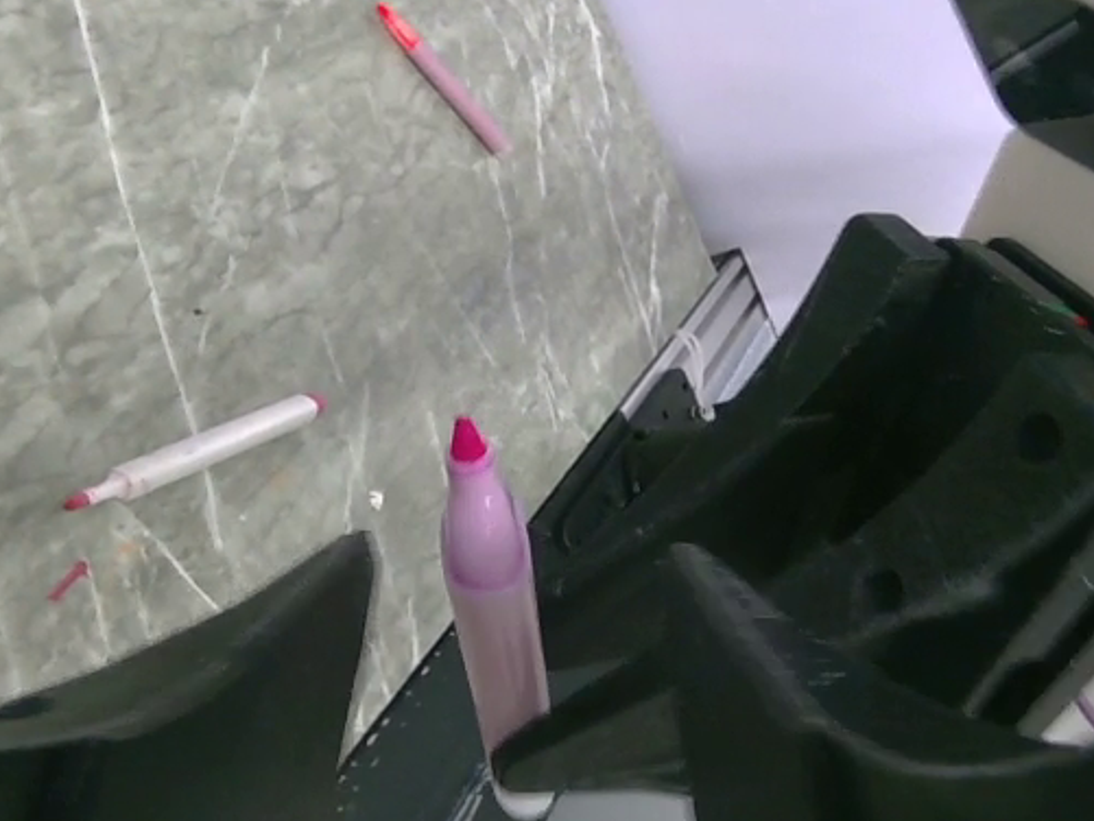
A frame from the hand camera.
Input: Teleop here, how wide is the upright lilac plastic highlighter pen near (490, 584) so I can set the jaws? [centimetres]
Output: Around 1.3 cm.
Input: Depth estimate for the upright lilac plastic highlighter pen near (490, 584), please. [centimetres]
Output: Around 13.0 cm.
